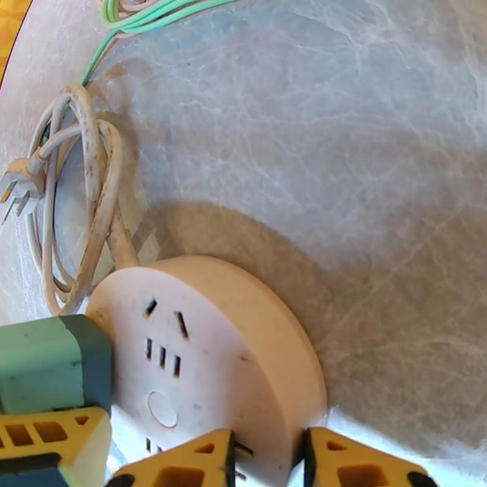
If a tracker's offset is estimated x minus true x (rightward positive), and it put the estimate on the plug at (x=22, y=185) when the truth was the beige adaptor, is the offset negative or positive? negative
Is it accurate to tell a viewer of this photo that the plug sits on the right side of the beige adaptor? no
Measuring in pixels up from the bottom edge of the photo, is the beige adaptor at a lesser height than the plug? yes
